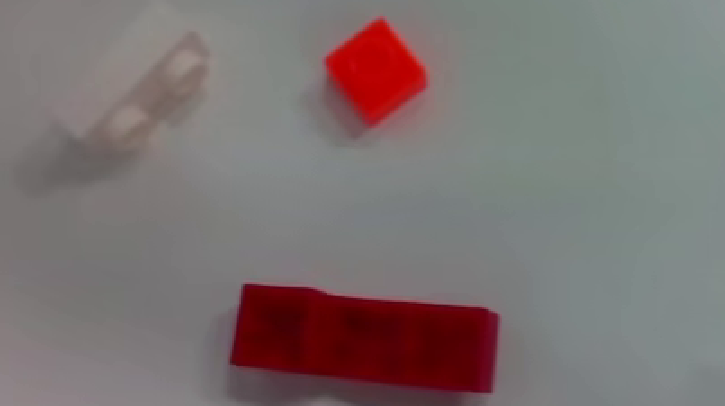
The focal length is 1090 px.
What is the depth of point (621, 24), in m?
0.231
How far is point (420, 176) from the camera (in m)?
0.224
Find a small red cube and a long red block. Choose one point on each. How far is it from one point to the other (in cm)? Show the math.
Small red cube: pixel (378, 72), depth ≈ 22.2 cm
Long red block: pixel (362, 336), depth ≈ 20.8 cm
Difference in the image plane ≈ 5.1 cm
Depth difference = 22.2 - 20.8 = 1.4 cm
Straight-line distance = √(difference in the image plane² + depth difference²) = √(5.1² + 1.4²) = 5.3 cm
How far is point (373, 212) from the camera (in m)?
0.223
